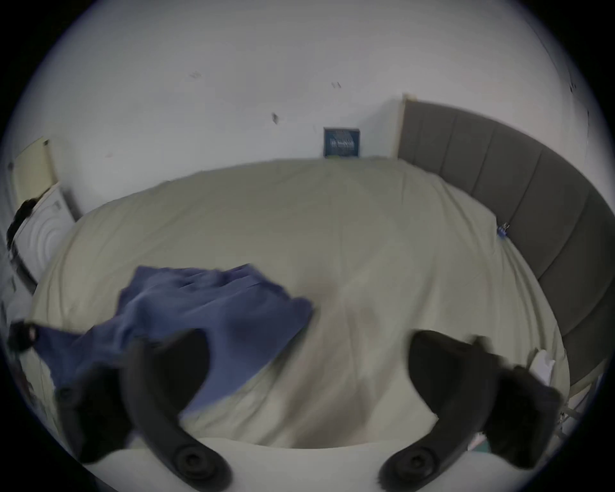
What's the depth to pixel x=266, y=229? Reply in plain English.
The depth of pixel x=266, y=229 is 346 millimetres.
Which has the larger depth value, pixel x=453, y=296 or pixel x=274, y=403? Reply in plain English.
Between pixel x=453, y=296 and pixel x=274, y=403, the object deeper in the scene is pixel x=453, y=296.
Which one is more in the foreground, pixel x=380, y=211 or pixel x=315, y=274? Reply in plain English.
Between pixel x=380, y=211 and pixel x=315, y=274, the one that comes first in depth is pixel x=315, y=274.
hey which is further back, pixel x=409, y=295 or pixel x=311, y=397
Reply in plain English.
Given pixel x=409, y=295 and pixel x=311, y=397, the farther one from the lens is pixel x=409, y=295.
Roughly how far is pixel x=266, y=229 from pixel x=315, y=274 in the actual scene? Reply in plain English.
The Euclidean distance from pixel x=266, y=229 to pixel x=315, y=274 measures 143 millimetres.
